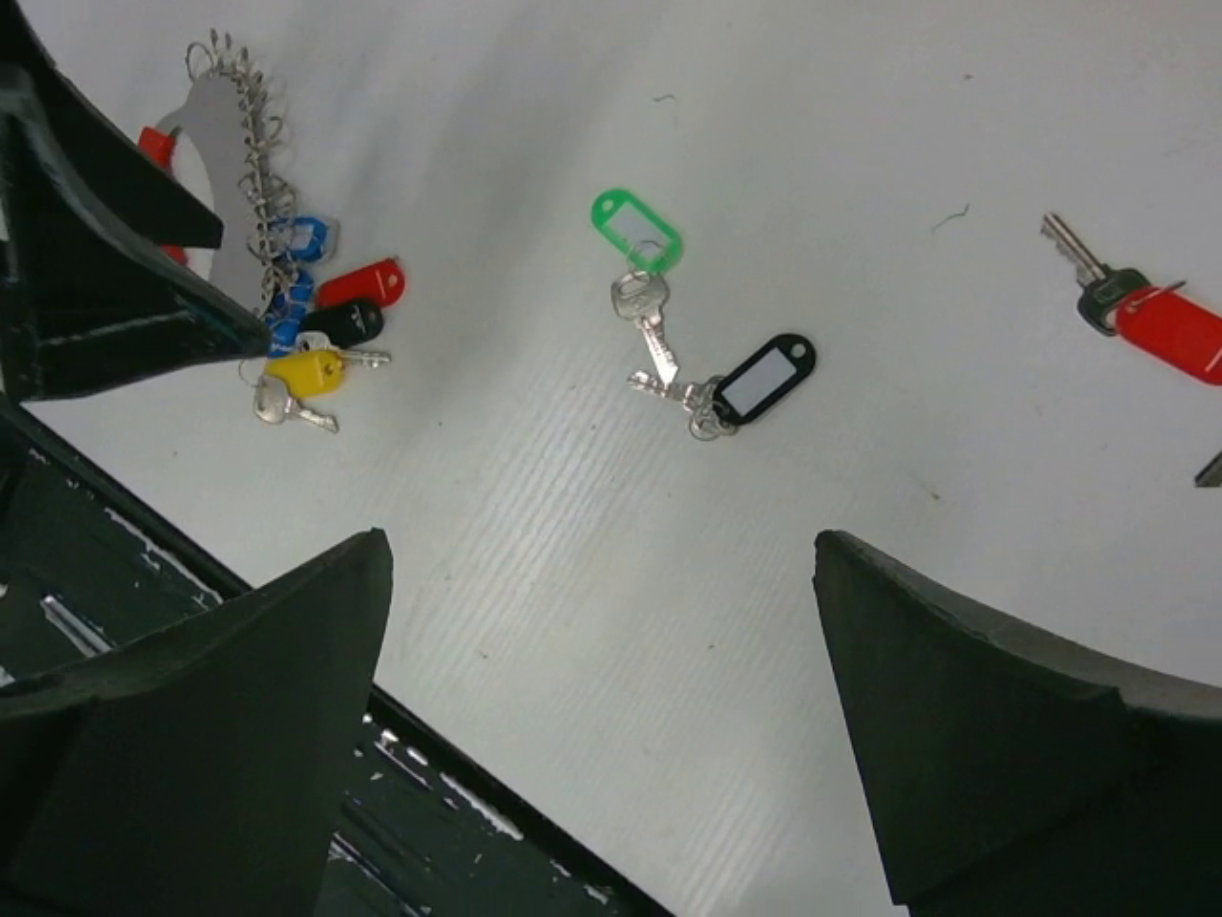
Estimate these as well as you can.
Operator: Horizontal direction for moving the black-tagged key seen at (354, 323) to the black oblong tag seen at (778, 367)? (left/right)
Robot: right
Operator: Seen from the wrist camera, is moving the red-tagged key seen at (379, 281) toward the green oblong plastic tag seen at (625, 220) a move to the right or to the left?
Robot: right
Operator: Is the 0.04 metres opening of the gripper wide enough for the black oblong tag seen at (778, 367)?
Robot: Yes.
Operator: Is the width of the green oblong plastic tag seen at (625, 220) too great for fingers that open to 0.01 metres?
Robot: Yes.
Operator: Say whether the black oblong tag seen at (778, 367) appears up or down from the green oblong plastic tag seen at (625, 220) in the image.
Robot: down
